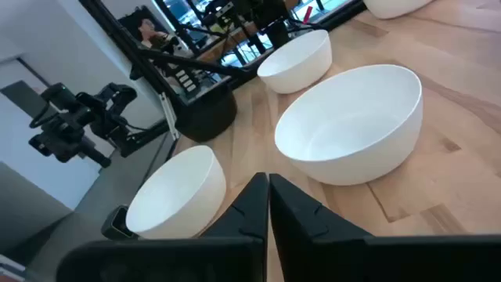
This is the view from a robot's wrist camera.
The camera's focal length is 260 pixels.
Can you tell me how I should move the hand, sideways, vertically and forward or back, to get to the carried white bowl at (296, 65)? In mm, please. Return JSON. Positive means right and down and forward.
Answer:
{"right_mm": 72, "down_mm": -20, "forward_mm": 371}
